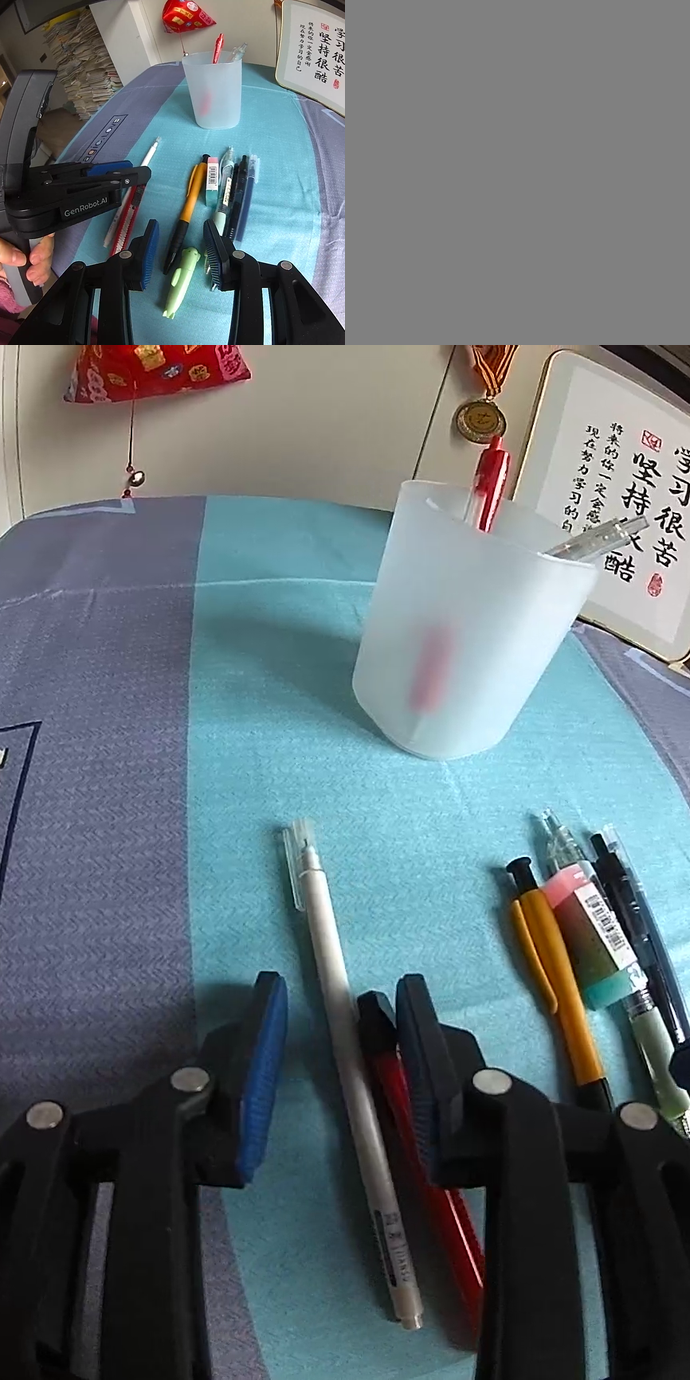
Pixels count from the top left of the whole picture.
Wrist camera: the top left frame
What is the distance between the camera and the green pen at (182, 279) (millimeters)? 112
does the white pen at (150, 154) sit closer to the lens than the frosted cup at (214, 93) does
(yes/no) no
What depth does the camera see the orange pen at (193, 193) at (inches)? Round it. 6
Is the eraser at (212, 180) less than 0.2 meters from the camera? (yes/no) yes
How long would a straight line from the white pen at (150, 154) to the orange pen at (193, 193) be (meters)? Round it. 0.09
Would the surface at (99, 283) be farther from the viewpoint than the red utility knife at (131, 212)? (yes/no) no
